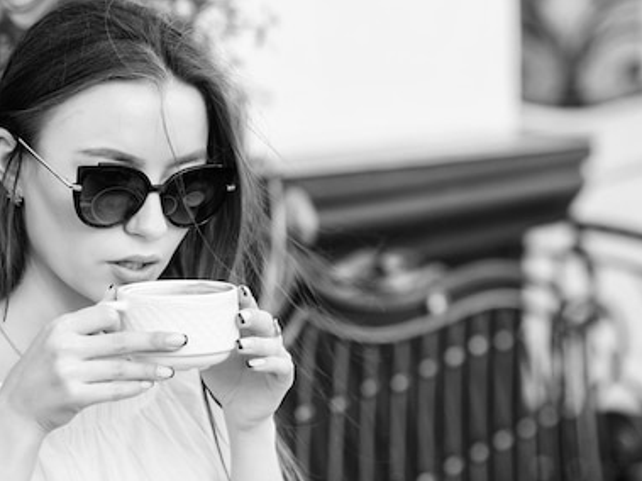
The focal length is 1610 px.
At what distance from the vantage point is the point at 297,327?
119 inches

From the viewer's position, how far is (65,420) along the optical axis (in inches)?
68.1

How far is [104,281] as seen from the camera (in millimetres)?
1907

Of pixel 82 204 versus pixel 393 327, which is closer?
pixel 82 204

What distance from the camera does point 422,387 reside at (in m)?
3.73

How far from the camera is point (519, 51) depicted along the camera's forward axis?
609 cm

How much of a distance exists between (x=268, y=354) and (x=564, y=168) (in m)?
2.75

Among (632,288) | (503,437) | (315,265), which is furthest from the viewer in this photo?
(632,288)

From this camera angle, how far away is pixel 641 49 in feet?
19.3

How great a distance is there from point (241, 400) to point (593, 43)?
4.21 metres

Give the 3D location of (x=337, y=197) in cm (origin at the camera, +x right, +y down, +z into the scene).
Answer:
(4, -10, 359)

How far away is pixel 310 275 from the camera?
320cm

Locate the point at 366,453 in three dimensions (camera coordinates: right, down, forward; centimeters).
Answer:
(10, 46, 350)

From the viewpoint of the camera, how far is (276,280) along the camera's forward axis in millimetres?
2905

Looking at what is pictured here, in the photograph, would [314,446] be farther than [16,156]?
Yes

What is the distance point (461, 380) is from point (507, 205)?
60cm

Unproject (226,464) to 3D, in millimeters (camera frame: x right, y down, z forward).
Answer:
(-124, 293, 2100)

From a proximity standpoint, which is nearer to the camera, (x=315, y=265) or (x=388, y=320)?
(x=315, y=265)

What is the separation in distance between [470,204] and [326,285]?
3.17 feet

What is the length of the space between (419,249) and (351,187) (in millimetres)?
531

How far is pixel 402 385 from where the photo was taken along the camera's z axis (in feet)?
11.9

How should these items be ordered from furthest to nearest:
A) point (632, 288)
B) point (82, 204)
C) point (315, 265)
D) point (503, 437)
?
1. point (632, 288)
2. point (503, 437)
3. point (315, 265)
4. point (82, 204)

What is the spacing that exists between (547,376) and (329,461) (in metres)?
1.07
